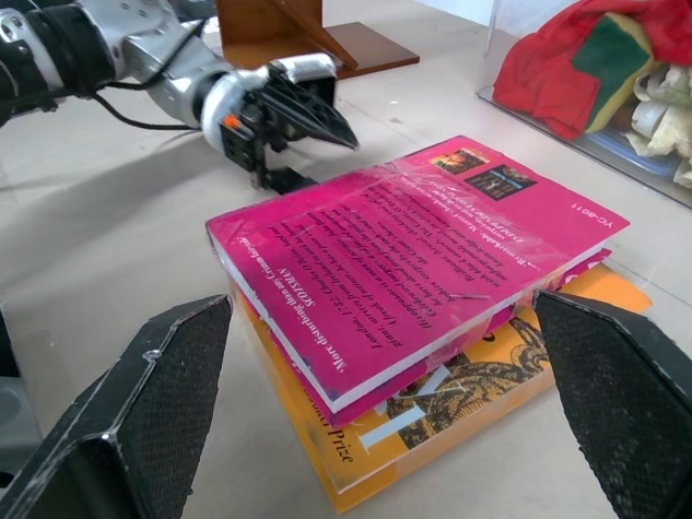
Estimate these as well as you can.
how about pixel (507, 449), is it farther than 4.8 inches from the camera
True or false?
true
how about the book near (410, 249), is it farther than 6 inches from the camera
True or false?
true
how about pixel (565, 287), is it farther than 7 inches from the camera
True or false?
true
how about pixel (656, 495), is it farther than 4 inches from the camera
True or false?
false
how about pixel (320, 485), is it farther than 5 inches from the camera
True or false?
true
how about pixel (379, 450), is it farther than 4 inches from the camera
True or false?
true
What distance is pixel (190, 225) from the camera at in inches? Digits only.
14.0
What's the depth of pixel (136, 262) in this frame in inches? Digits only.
12.7
